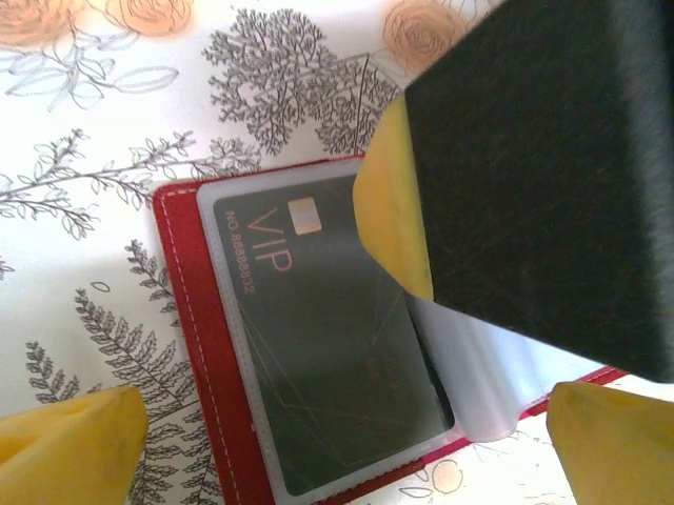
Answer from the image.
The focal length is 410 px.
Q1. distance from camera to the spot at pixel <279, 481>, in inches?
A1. around 4.6 inches

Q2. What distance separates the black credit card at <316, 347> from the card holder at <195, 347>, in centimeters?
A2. around 3.5 centimeters

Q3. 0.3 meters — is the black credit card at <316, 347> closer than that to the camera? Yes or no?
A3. yes

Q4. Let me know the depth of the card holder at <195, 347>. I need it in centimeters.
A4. around 11.8 centimeters

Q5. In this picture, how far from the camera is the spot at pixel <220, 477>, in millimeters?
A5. around 114 millimeters

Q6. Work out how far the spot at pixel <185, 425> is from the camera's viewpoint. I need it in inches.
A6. around 4.6 inches

